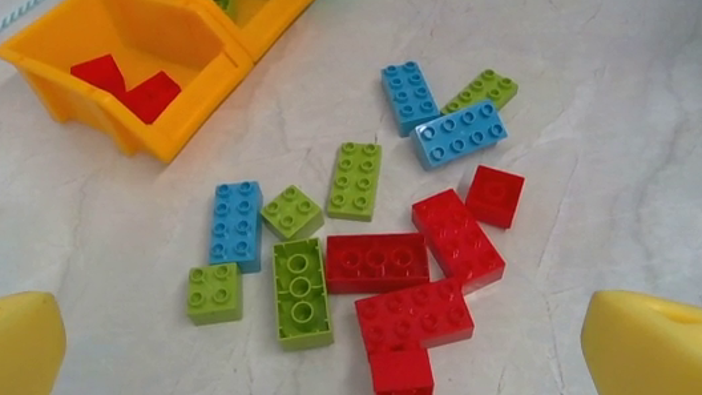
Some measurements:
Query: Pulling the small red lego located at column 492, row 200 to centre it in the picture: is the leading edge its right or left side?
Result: left
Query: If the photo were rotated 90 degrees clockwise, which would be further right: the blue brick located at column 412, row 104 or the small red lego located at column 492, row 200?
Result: the blue brick
